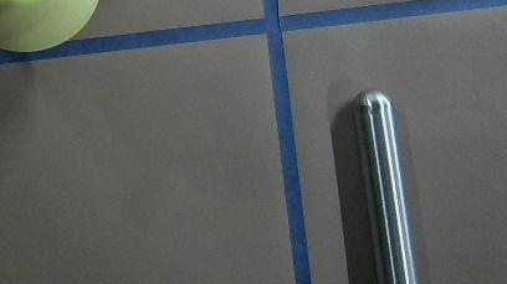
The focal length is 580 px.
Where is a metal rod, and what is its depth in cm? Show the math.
Location: (375, 108)
Opposite edges: (375, 227), (408, 222)
Size in the image = sqrt((408 - 375)^2 + (227 - 222)^2) = 33 px
Physical size ≈ 2.0 cm
Distance from the camera = focal length * physical size / size in the image = 580 * 2.0 / 33 = 35.2 cm
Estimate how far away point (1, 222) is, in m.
0.359
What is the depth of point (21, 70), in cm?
36.1
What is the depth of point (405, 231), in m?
0.341
